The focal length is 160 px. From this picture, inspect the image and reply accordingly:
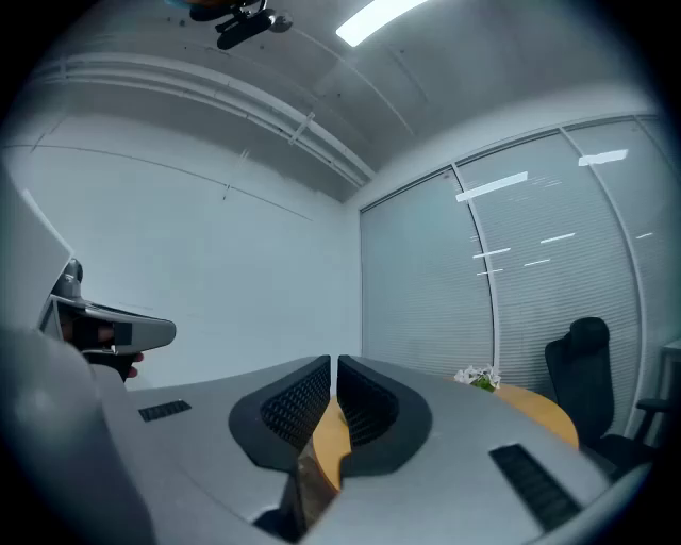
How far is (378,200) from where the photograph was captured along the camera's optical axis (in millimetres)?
1558

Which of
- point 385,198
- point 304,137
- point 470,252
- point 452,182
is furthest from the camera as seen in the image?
point 385,198

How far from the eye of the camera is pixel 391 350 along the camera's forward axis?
1185mm

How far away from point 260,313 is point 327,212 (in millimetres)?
1251

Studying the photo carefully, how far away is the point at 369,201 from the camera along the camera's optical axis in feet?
5.294

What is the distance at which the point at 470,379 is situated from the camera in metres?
0.423

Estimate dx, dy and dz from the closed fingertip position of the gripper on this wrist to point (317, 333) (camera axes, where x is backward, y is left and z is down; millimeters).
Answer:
(-1265, 199, 487)

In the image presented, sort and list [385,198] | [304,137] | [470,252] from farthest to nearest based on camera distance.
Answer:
1. [385,198]
2. [304,137]
3. [470,252]

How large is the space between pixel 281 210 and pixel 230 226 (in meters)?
0.478

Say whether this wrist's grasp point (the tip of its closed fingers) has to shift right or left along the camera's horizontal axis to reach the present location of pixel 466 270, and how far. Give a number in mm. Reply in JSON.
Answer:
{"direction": "right", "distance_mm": 854}

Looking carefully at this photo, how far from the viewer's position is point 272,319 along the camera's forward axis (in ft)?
3.731

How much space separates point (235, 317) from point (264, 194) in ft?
3.415

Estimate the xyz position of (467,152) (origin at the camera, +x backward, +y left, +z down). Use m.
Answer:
(-0.935, -1.054, -1.001)

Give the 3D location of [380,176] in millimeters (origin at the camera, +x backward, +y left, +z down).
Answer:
(-1599, -441, -1078)

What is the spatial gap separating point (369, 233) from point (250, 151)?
1.436m

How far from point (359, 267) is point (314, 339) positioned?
78.6cm

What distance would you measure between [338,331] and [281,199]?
4.523 feet

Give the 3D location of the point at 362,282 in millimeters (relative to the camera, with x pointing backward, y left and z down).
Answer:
(-1529, -207, 91)

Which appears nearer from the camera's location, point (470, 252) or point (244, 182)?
point (470, 252)

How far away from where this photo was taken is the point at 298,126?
1.100m

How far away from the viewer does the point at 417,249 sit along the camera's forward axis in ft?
3.968

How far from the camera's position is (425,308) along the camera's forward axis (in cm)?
108.2

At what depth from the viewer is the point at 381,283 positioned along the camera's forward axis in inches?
54.76

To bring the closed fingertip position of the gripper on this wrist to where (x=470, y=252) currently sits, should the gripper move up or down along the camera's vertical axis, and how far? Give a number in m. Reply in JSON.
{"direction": "up", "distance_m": 0.192}

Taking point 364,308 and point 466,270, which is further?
point 364,308

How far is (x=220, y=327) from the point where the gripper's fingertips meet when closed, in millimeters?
1142

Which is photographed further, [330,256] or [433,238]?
[330,256]
